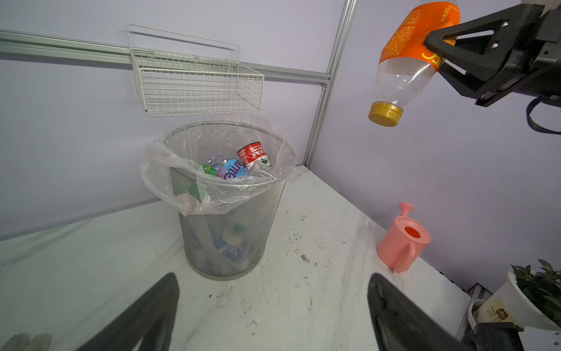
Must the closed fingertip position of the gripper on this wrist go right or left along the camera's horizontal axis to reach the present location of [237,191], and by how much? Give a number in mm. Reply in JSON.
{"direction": "left", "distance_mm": 55}

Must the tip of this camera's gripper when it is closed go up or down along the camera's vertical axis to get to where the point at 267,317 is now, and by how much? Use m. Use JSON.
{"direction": "down", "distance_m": 0.237}

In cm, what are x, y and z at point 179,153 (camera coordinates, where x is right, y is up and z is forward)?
(-20.3, 3.9, 42.0)

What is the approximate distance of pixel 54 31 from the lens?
371mm

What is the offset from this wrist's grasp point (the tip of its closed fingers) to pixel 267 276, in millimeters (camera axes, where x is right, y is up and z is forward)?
(-19, -191, 397)

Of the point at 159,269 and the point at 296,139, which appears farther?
the point at 296,139

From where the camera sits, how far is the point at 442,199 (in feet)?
2.032

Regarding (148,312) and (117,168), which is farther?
(117,168)

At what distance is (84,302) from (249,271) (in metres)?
0.325

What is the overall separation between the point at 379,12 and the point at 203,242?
843mm

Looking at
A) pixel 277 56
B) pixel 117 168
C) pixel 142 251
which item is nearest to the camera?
pixel 142 251

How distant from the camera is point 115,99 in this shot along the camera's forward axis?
0.473 meters

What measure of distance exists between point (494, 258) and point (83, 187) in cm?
113.8

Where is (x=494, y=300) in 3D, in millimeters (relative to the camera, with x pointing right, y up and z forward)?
(508, -276, 456)

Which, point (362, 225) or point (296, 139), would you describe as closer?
point (362, 225)

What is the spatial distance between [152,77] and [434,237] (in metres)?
0.947

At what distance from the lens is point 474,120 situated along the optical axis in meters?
0.529

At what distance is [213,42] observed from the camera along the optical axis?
53.1 centimetres

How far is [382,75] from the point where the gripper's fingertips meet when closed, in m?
0.288

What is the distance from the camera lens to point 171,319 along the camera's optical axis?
0.089 m

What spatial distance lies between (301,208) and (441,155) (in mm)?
463

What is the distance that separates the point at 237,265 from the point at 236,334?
0.382 ft

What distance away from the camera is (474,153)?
1.780 ft

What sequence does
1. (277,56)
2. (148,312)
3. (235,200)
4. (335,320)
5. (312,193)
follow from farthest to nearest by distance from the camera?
(312,193)
(277,56)
(335,320)
(235,200)
(148,312)

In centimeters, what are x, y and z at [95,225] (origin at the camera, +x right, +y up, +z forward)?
(-47.5, -13.2, 52.1)

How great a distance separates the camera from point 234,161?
0.469 m

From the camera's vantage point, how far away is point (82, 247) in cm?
47.0
